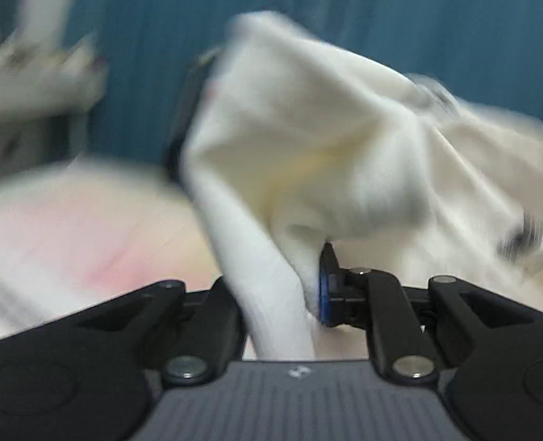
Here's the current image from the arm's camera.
Please tell me whether the spot at pixel (343,301) or the spot at pixel (149,43) is farther from the camera.
spot at pixel (149,43)
How much farther off is the spot at pixel (114,54) than the spot at pixel (9,205)? Give it in m. Number only.
1.188
Distance of the spot at pixel (193,277) from the lens? Give it in m. Number only.
0.468
Camera-to-spot at pixel (169,193) range? Give it in m. Number only.
0.651
What's the z-distance of the spot at pixel (45,293) from the camera? Give it in m. Number only.
0.355
What distance is there between the spot at pixel (343,301) and the spot at pixel (193,277)? Give it in m. Number only.
0.391
